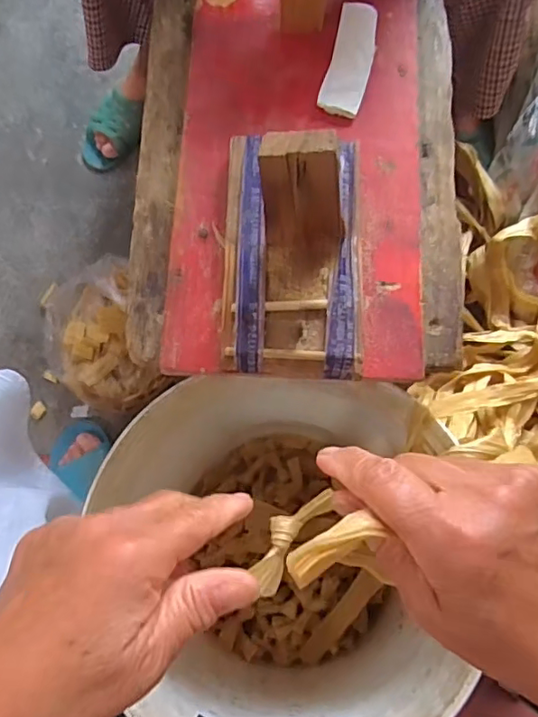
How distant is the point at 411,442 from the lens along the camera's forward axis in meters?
0.43

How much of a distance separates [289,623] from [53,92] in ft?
2.92

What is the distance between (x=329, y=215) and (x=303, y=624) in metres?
0.47

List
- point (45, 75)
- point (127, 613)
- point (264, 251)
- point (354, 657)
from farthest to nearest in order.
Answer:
point (45, 75) > point (354, 657) > point (264, 251) > point (127, 613)

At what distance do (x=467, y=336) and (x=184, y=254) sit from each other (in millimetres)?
500

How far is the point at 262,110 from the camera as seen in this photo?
1.361 ft

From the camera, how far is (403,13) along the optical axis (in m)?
0.44

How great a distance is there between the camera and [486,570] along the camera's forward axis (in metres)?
0.21

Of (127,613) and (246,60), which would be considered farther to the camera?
(246,60)

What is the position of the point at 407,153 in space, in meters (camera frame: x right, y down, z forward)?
(0.097, -0.143, 0.403)

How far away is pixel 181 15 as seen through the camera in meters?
0.46

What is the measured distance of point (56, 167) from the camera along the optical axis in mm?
917

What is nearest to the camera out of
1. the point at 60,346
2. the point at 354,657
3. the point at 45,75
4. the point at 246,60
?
the point at 246,60

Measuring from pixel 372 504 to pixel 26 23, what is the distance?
110.0 cm

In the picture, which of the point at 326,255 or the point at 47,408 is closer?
the point at 326,255

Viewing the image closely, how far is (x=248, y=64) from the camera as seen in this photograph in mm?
423

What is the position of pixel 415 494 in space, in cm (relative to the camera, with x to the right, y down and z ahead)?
(5.8, 5.4, 22.8)

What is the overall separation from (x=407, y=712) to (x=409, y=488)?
0.28 m

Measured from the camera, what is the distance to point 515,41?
0.63m

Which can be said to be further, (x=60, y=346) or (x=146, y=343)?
(x=60, y=346)

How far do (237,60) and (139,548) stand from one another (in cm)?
35.3

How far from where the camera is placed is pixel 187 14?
0.46m

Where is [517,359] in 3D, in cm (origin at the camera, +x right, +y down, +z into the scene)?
(33.5, 0.1, 77.5)
